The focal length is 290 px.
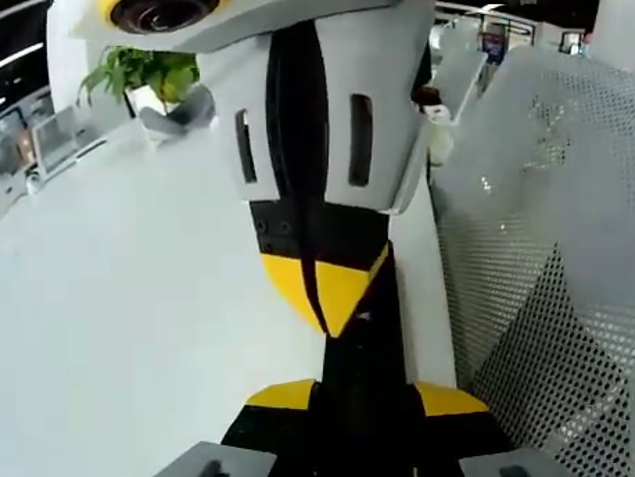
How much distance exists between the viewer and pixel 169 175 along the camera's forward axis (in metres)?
0.367

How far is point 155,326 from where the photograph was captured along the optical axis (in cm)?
16.7

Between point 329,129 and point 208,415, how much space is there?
137 millimetres

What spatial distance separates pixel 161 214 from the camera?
0.283 m

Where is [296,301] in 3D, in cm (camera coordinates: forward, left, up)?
(12.2, 0.9, -2.6)

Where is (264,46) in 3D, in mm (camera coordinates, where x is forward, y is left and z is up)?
(76, 19, 59)

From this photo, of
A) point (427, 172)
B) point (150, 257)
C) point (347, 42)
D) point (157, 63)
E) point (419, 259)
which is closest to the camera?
point (347, 42)

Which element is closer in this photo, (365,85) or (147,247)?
(365,85)

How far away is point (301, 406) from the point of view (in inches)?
3.18

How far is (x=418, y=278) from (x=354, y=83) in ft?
0.448

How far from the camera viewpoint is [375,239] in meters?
0.093

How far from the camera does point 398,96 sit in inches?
2.66

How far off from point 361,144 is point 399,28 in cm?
3.5

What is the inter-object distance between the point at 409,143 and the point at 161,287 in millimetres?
196

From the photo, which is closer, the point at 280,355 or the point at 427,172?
the point at 280,355

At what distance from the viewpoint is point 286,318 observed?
0.540 ft

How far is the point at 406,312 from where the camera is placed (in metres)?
0.156

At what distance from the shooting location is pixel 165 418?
4.62 inches

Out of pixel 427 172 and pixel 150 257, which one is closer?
pixel 150 257

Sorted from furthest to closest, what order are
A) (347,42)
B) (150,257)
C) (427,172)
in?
(427,172) > (150,257) > (347,42)

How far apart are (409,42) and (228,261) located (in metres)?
0.187

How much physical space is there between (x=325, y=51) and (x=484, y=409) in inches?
4.55

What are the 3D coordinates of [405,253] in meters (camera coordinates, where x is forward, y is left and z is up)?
(0.197, -0.061, -0.010)
